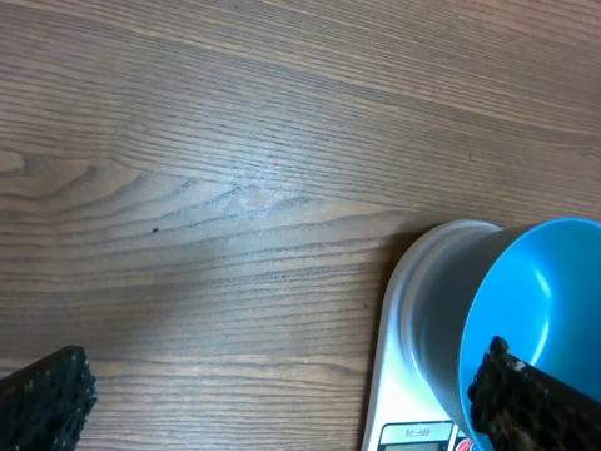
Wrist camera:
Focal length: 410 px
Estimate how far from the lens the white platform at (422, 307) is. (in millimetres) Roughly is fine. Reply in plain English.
It's roughly 278mm from the lens.
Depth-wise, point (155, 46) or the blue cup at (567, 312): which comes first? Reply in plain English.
Point (155, 46) is nearer the lens.
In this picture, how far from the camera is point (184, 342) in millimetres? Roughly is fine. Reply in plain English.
Estimated at 273mm.
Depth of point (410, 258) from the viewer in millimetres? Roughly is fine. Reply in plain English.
It's 309mm away.
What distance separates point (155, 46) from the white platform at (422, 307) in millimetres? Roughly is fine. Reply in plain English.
Around 247mm.
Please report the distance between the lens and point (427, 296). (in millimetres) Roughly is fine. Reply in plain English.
275mm, roughly.
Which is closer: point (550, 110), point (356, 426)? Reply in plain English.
Point (356, 426) is in front.
